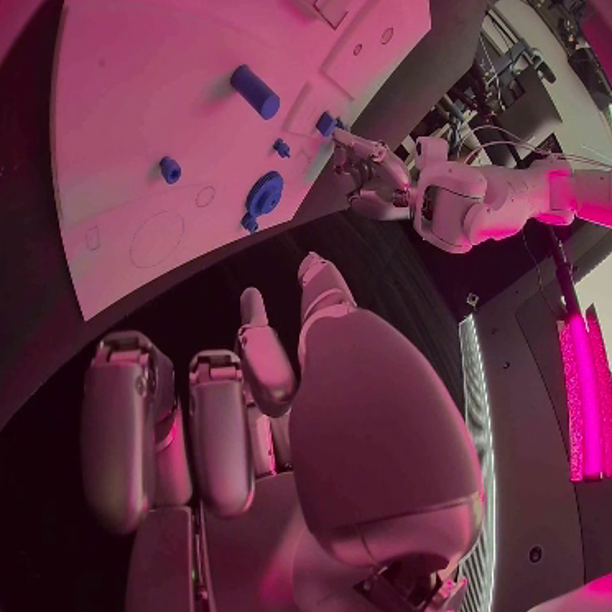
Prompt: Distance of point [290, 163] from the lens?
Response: roughly 30.5 centimeters

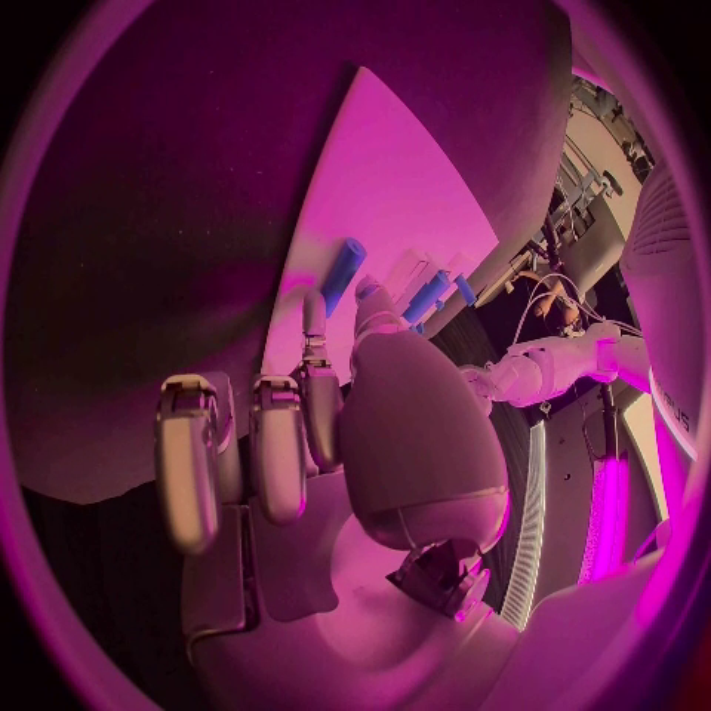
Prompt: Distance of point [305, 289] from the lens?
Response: roughly 12.8 centimeters

